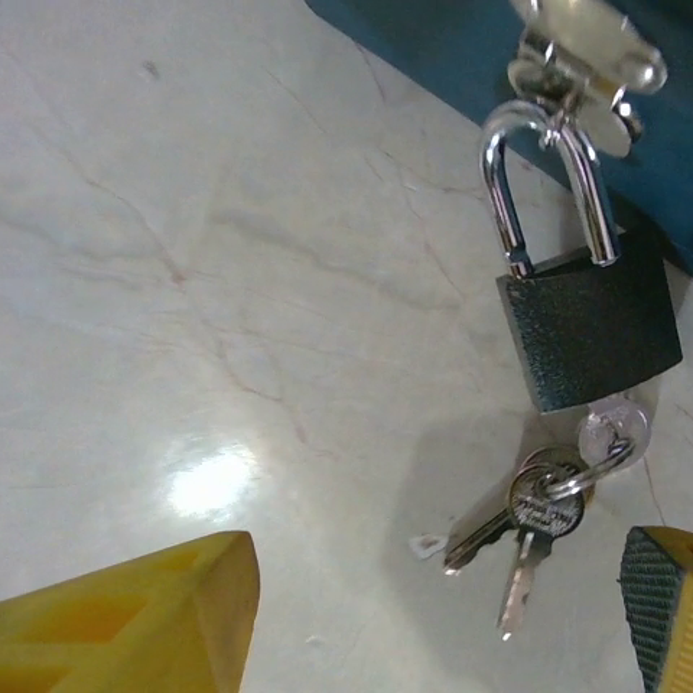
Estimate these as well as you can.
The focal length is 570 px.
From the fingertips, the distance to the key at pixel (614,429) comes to 5.0 cm.
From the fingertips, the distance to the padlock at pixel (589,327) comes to 5.1 cm.
